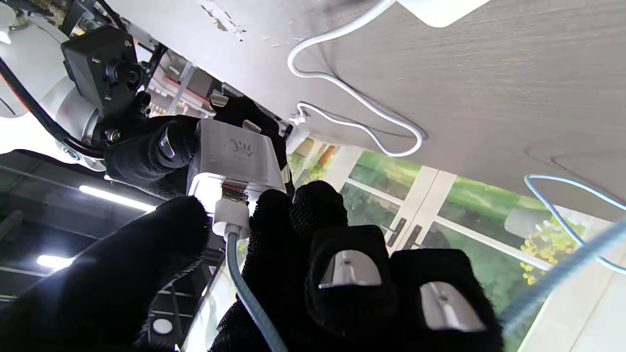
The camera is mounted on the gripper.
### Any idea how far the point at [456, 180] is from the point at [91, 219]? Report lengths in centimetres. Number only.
334

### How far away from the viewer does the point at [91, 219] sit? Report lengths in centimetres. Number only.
272

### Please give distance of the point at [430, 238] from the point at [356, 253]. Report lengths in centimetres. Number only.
53

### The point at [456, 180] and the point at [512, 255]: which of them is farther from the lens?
point at [456, 180]

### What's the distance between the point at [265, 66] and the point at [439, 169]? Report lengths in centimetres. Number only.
38

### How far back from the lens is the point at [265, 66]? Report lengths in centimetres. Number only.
49

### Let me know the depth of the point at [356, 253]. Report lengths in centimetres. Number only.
7

